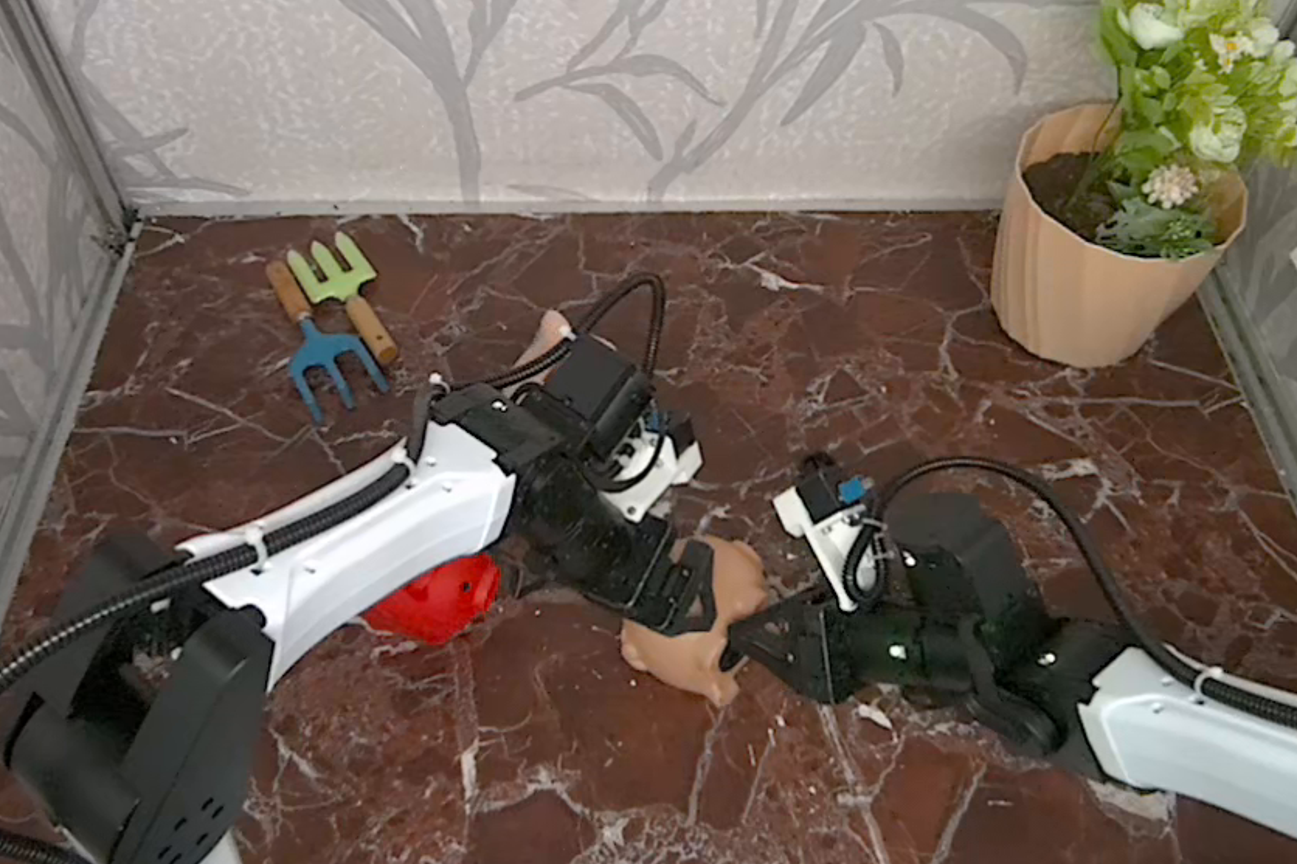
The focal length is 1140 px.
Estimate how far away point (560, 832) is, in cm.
83.2
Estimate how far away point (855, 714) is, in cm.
88.9
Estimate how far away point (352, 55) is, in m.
1.12
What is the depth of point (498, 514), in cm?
61.3
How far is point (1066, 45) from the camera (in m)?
1.12
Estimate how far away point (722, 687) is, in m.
0.85
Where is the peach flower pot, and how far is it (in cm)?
(1065, 292), 100.4 cm
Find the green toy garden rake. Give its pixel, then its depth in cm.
(346, 283), 115.9 cm
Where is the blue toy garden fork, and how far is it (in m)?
(314, 349), 1.100 m
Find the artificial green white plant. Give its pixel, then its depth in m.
(1210, 89), 0.889 m
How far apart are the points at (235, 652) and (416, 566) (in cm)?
13.7
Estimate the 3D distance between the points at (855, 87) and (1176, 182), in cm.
31.7
